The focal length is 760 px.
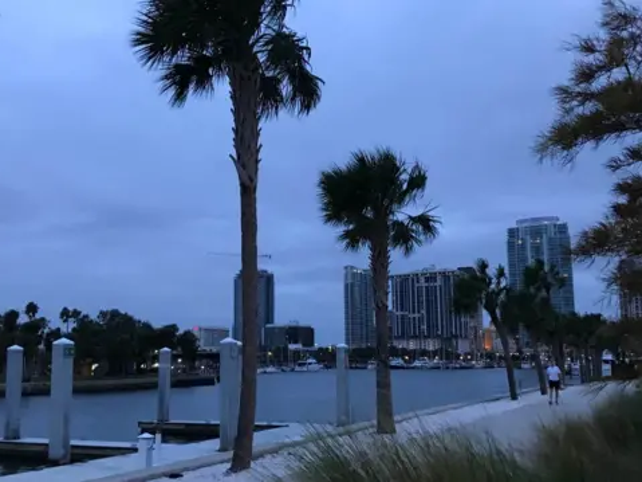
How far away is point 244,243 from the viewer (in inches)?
439

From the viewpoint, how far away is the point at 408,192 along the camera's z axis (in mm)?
16871

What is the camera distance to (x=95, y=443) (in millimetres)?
19175

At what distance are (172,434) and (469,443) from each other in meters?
21.0

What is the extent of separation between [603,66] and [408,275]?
5072cm

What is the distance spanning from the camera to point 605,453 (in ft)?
19.5

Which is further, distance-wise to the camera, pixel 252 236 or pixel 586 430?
pixel 252 236

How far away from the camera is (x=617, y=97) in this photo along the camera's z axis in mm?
8506

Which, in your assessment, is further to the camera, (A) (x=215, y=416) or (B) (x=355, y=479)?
(A) (x=215, y=416)

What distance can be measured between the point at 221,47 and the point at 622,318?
256 inches

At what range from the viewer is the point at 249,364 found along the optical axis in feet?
35.7

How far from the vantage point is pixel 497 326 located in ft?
104

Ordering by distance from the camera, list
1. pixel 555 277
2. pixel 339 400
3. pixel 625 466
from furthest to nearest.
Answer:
pixel 555 277 → pixel 339 400 → pixel 625 466

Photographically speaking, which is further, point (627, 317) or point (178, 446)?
point (178, 446)

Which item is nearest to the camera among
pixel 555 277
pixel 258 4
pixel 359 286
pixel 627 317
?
pixel 627 317

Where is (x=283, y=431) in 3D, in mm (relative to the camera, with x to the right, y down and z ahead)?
(-928, 4698, 18677)

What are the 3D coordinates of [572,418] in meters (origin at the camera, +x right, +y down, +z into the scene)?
(2.73, 1.92, 8.25)

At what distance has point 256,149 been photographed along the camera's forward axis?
11.3m

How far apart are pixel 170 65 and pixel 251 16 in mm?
1584

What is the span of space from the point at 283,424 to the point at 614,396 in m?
13.3

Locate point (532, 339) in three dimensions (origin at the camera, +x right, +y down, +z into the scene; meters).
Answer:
(10.64, 4.92, 38.21)

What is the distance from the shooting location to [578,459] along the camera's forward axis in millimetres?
5286

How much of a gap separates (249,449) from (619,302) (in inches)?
219
